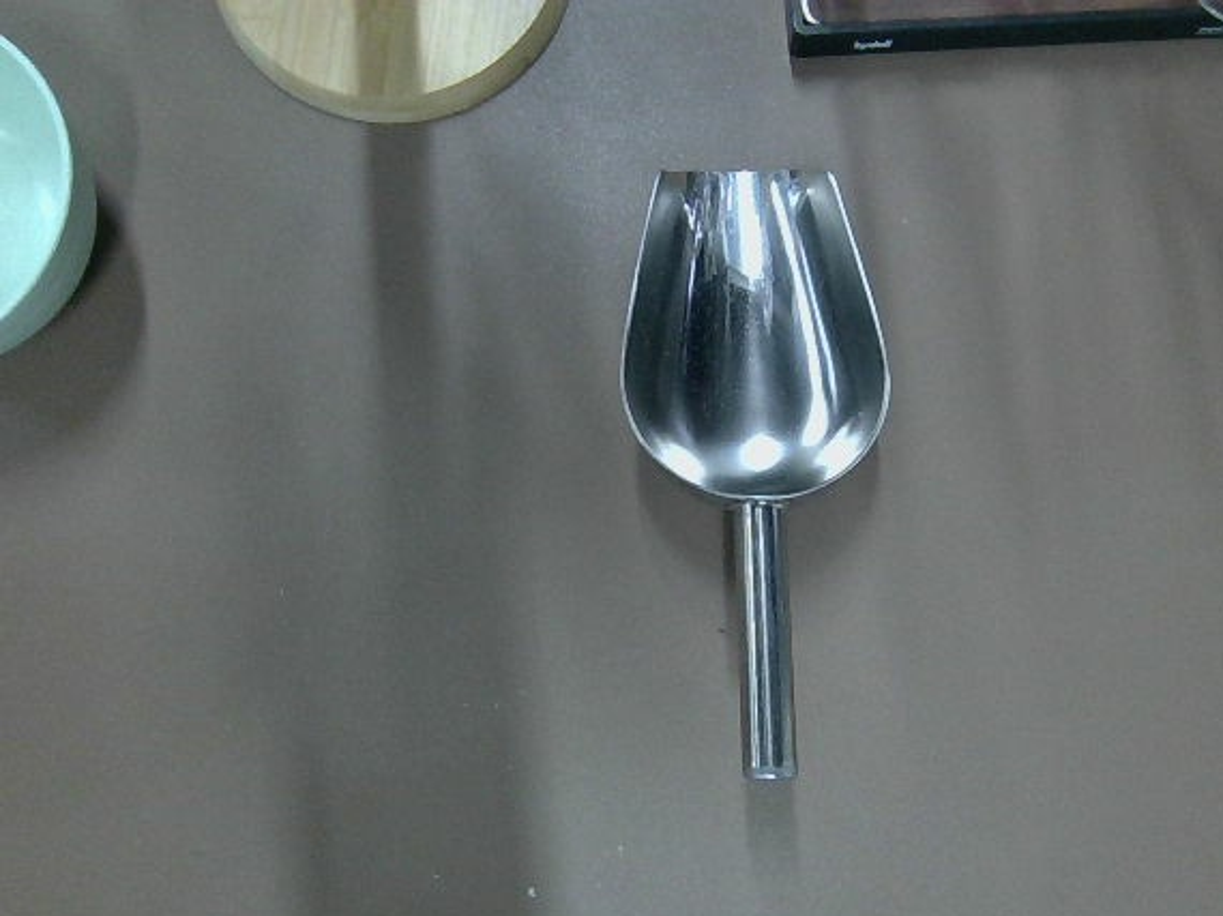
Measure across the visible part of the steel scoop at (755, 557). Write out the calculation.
Real size: about 23.1 cm
Edge pixels: (755, 172), (755, 779)
Apparent size = 779 - 172 = 607 px
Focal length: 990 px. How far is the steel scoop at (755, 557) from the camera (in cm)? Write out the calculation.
Depth = focal length * real size / apparent size = 990 * 23.1 / 607 = 37.7 cm
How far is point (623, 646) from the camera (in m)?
0.387
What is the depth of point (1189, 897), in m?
0.382
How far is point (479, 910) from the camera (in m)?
0.375
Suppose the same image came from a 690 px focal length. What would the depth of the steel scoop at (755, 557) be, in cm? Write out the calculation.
Depth = focal length * real size / apparent size = 690 * 23.1 / 607 = 26.3 cm
